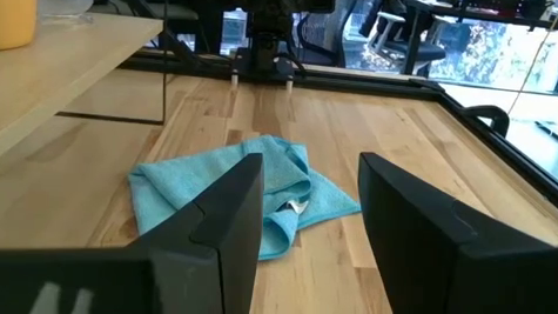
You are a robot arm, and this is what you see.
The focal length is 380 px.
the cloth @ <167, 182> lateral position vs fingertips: Left by 12.3 centimeters.
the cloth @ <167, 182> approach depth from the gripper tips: 23.6 centimeters.
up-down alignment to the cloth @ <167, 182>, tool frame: Down by 15.2 centimeters.
